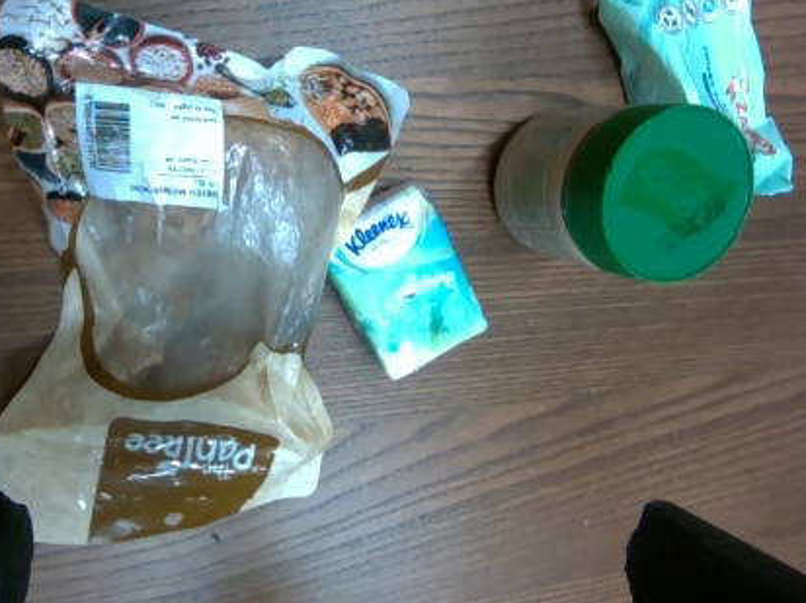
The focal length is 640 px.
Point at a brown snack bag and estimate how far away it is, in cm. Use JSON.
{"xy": [201, 155], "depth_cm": 22.0}
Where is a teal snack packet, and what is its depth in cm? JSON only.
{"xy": [676, 20], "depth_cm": 27.8}
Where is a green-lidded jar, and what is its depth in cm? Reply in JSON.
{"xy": [623, 178], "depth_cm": 22.7}
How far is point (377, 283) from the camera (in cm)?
27.5
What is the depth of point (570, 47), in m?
0.296
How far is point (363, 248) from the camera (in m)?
0.271
